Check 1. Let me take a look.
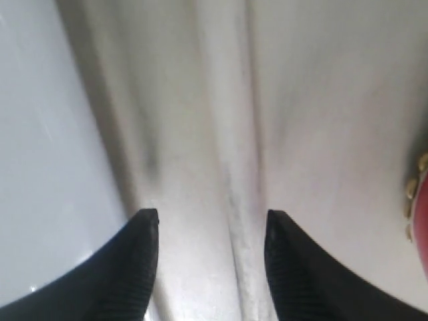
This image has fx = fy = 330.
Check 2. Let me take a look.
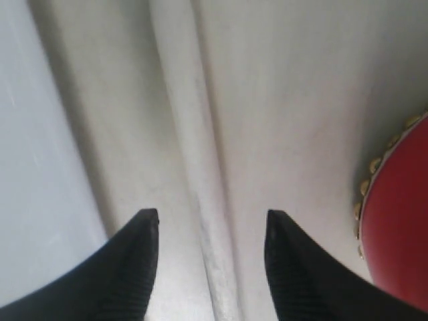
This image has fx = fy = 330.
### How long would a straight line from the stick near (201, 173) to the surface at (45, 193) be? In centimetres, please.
6.2

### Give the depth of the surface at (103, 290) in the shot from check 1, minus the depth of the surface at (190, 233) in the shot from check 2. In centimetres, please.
-8.5

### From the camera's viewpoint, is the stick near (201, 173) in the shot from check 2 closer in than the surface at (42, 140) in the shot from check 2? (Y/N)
N.

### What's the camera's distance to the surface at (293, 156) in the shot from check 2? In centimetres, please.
14.7

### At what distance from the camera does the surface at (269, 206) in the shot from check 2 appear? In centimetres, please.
15.5

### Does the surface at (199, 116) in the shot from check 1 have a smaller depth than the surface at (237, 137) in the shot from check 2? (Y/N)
Y.

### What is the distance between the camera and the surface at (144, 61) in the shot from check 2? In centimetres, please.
11.8

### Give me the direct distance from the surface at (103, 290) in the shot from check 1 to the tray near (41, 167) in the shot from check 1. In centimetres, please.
6.5

